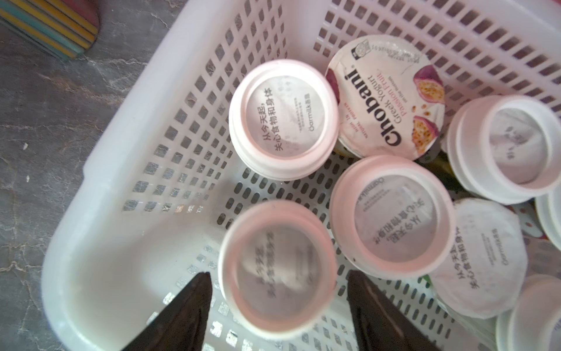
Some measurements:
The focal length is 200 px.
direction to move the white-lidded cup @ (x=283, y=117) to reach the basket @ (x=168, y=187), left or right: left
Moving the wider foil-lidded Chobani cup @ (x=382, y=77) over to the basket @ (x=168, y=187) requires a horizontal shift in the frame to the left.
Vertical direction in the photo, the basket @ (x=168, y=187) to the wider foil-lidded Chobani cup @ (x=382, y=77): up.
